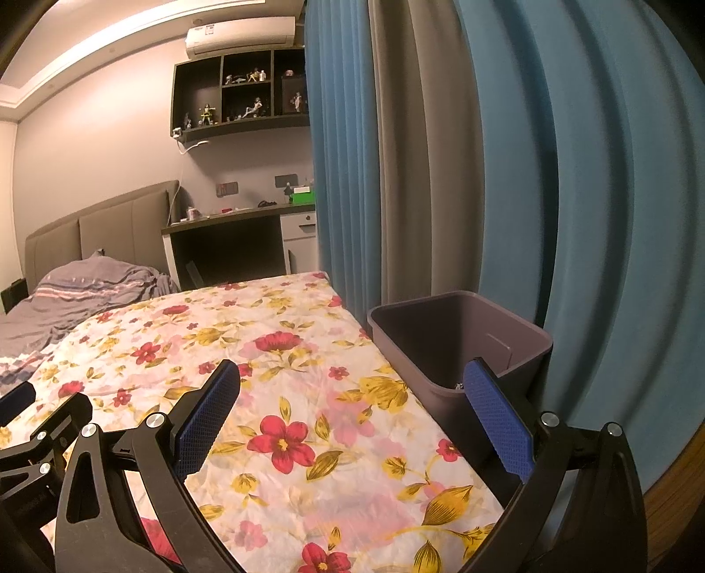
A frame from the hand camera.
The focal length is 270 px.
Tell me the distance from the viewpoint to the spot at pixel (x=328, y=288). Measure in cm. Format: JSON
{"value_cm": 67.4}
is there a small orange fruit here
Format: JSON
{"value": false}
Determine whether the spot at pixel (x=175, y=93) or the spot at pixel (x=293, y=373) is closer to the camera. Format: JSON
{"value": "spot at pixel (x=293, y=373)"}
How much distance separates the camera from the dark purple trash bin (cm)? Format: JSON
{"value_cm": 53.1}
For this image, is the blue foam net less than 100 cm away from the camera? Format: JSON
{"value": null}
